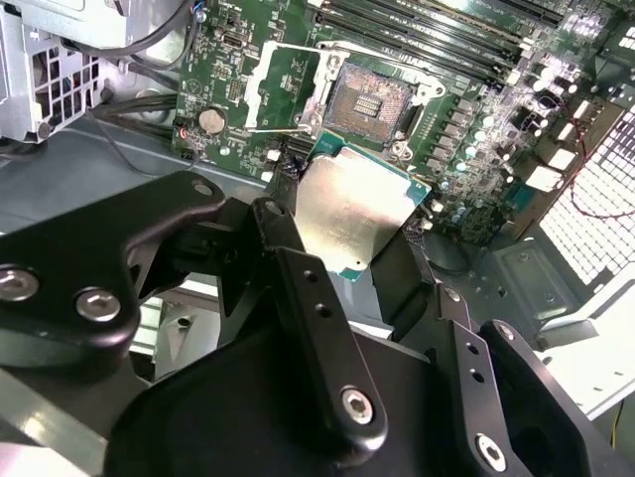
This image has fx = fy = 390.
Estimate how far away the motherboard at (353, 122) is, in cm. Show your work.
Actual span ≈ 31.9 cm
Edge pixels: (176, 122), (592, 122)
Apparent span = 592 − 176 = 416 px
Depth = focal length × actual span / apparent span = 390 × 31.9 / 416 = 29.9 cm
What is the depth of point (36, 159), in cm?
27.2
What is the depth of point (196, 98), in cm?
30.7
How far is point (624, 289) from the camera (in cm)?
23.6
